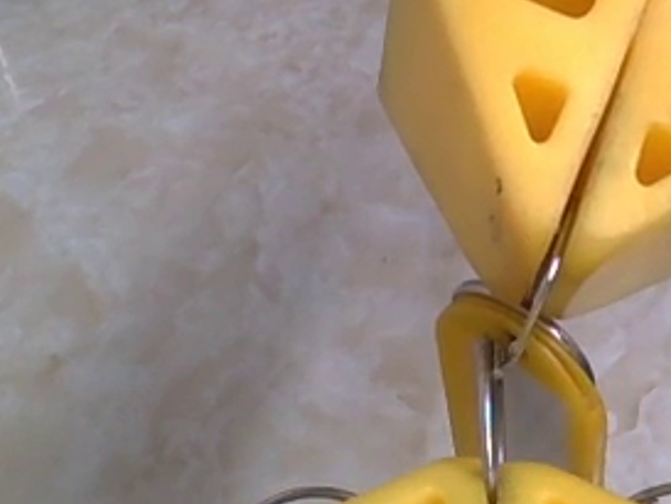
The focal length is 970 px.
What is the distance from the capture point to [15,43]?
75.1 centimetres

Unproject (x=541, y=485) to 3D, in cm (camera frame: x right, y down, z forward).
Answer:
(1.8, 2.0, 8.5)

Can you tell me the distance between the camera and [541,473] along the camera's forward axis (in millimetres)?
88

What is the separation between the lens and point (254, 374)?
0.499m

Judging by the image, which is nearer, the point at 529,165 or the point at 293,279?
the point at 529,165

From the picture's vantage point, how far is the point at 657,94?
84 mm

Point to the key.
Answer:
[455,387]

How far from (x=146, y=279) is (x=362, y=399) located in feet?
0.498

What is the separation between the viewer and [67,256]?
578 millimetres

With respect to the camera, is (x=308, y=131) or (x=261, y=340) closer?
(x=261, y=340)

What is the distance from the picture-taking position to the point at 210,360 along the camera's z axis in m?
0.510

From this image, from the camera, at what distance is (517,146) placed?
0.281ft

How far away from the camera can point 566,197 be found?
0.086 m

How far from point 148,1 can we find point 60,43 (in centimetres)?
7.7

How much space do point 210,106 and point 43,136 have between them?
0.356ft

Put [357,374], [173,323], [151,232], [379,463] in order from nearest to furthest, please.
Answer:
1. [379,463]
2. [357,374]
3. [173,323]
4. [151,232]

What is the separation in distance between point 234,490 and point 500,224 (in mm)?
384

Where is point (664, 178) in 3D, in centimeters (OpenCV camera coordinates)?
(3.0, -0.7, 8.4)
